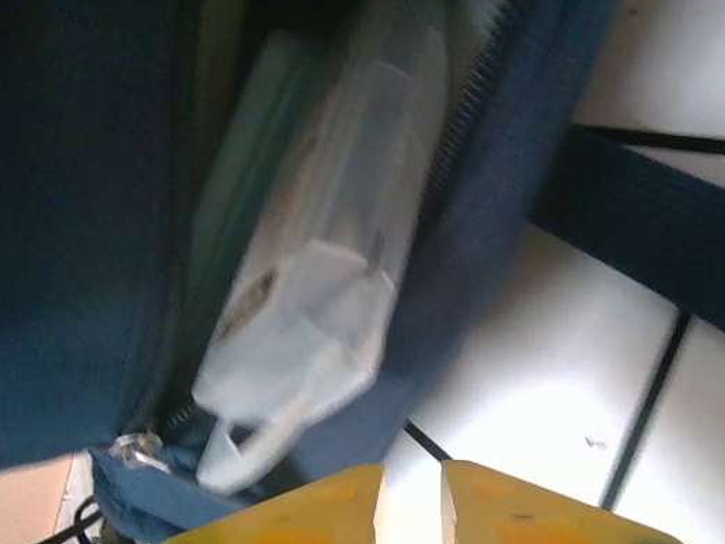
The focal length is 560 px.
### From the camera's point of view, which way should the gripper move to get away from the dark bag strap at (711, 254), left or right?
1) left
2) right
1

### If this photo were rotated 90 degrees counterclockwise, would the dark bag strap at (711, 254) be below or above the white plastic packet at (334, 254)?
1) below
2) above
2

